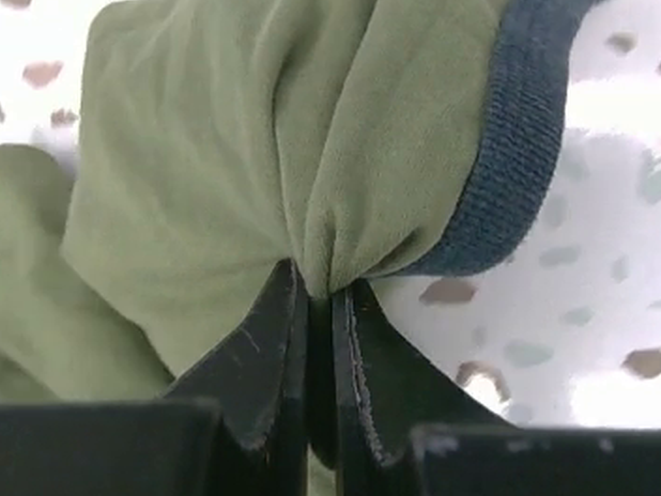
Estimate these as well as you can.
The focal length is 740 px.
Q: Calculate the distance from the point at (494, 64) to the point at (199, 145).
A) 68 mm B) 121 mm C) 215 mm D) 384 mm
A: A
Q: What is the true 3D distance from the point at (295, 371) to the point at (316, 149)?
A) 55 mm B) 30 mm C) 100 mm
A: A
Q: For my depth test, please say which of the point at (295, 371) and the point at (269, 310) is the farther object.
A) the point at (295, 371) B) the point at (269, 310)
A: B
Q: How far is the point at (316, 149) from where the picture was taken?
A) 30 mm B) 135 mm C) 49 mm D) 82 mm
A: B
Q: The point at (494, 64) and the point at (660, 329): which one is nearer to the camera?
A) the point at (660, 329) B) the point at (494, 64)
A: B
Q: What is the depth value of the point at (648, 391)?
A) 421 mm B) 274 mm C) 116 mm D) 178 mm
A: B
